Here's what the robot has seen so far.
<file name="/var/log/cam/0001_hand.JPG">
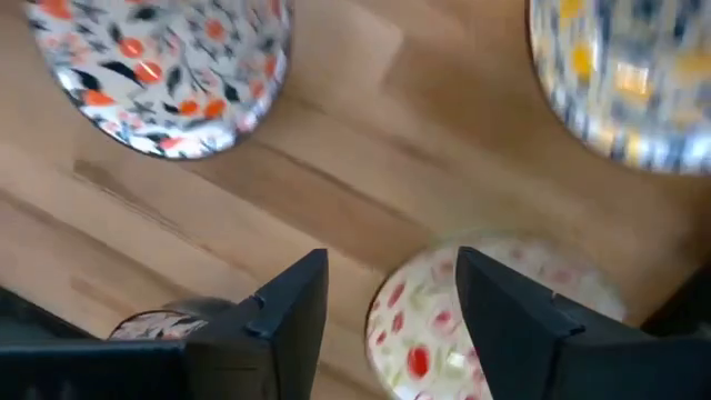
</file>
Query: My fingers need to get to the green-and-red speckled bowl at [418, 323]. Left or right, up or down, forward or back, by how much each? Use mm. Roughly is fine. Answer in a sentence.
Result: Seen from the gripper's frame, the fingertips reach the green-and-red speckled bowl at [418, 323] by moving 26 millimeters to the right, 104 millimeters down and 98 millimeters forward.
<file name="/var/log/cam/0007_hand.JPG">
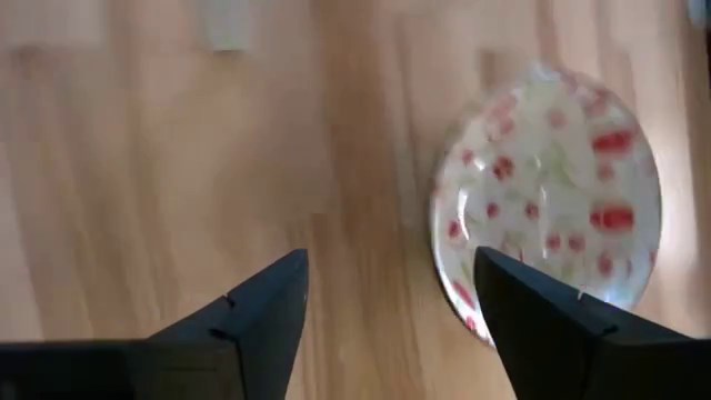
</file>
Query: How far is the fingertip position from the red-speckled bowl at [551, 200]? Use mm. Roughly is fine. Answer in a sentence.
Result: Right now, the red-speckled bowl at [551, 200] is 118 millimeters from the gripper tips.
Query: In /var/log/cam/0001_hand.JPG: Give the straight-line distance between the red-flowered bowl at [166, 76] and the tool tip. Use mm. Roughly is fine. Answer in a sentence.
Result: The distance separating the red-flowered bowl at [166, 76] from the fingertips is 164 millimeters.
